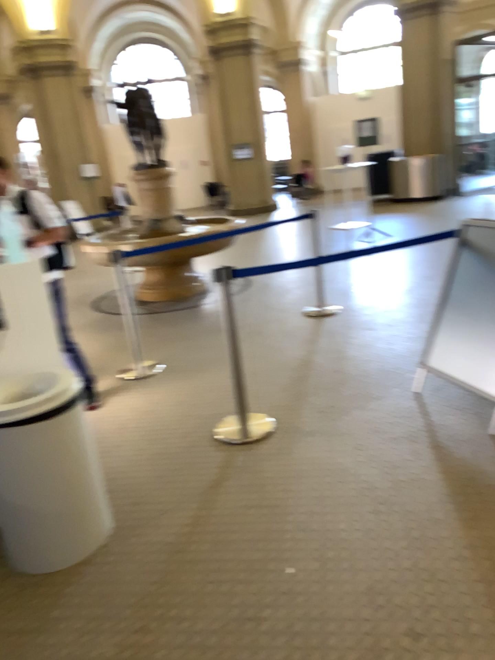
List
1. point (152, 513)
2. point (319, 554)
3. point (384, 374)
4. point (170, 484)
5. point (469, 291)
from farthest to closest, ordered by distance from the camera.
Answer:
1. point (384, 374)
2. point (469, 291)
3. point (170, 484)
4. point (152, 513)
5. point (319, 554)

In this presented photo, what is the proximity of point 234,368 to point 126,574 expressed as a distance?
114 cm

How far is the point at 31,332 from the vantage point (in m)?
2.48

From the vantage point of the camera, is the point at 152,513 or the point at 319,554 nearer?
the point at 319,554

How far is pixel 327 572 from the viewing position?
2012 millimetres

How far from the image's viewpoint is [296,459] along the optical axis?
2781 mm

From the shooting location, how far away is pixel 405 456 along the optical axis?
2680mm

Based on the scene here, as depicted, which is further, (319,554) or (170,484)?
(170,484)

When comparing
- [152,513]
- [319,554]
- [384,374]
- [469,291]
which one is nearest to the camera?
[319,554]

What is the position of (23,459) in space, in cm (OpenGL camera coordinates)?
(-85, -50, -206)

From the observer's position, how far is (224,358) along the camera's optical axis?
4379mm

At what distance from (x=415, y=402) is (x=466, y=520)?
42.5 inches

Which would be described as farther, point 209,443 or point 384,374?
point 384,374

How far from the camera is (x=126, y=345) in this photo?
488 centimetres

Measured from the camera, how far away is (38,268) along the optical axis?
2551 mm

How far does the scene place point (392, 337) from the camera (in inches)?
169

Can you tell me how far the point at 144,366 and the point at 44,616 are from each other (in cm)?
244

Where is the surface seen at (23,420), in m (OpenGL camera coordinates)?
(-0.84, -0.35, -2.04)

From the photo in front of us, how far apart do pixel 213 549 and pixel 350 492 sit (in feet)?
2.20

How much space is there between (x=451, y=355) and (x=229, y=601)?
1830 mm

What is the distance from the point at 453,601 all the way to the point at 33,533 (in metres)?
1.58

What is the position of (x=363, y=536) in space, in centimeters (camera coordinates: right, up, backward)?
(46, -83, -217)

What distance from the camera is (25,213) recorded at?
3564 mm
